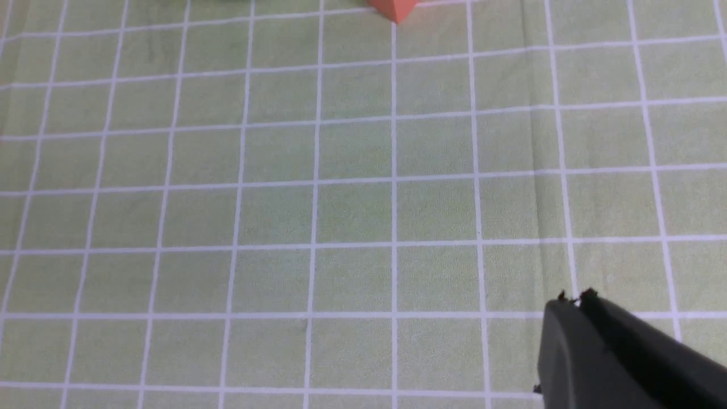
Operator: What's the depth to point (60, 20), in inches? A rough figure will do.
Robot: It's about 15in away.
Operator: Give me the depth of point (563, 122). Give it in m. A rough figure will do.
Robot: Looks like 0.30m.
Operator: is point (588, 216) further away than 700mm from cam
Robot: No
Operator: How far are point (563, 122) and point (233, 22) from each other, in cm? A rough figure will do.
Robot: Looks like 23cm.
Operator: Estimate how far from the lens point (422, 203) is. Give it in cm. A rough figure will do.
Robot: Roughly 30cm.
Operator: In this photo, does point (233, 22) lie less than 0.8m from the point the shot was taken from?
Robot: Yes
